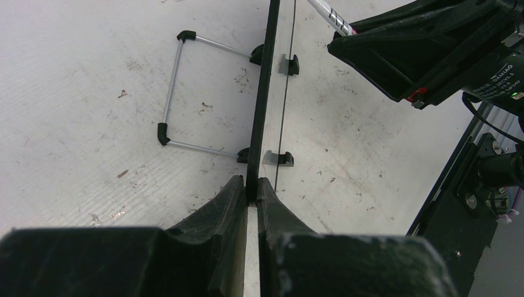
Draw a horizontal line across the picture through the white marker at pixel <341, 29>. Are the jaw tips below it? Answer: yes
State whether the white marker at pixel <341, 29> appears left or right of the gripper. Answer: right
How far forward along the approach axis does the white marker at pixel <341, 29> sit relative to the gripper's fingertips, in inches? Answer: 5.9 inches
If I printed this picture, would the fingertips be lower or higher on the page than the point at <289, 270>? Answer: higher
